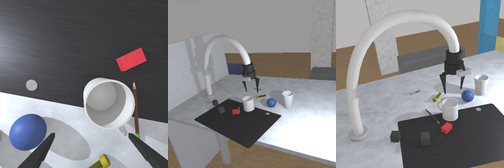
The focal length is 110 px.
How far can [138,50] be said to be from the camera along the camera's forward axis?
8.35 inches

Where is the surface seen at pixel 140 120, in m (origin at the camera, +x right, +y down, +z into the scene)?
(0.131, 0.085, 0.249)

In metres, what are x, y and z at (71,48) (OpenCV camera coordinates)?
(-0.028, -0.078, 0.230)

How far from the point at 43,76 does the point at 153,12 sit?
0.271 m

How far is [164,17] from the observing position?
0.228 meters

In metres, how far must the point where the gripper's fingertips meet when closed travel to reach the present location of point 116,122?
0.069

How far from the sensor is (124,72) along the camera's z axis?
0.778 ft

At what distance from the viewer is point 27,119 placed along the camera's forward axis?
196 mm

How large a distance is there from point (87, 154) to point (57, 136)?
0.084m

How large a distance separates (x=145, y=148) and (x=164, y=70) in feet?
0.690

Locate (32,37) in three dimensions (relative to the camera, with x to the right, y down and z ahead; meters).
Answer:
(-0.111, -0.099, 0.226)

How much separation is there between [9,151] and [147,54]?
1.270ft

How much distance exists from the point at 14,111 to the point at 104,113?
201 millimetres

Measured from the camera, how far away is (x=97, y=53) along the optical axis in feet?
0.762

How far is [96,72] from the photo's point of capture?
23.6 centimetres

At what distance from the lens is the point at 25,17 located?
222mm

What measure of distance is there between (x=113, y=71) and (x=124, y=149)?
186 millimetres

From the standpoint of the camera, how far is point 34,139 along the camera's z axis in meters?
0.187

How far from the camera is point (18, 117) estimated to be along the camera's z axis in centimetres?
24.3
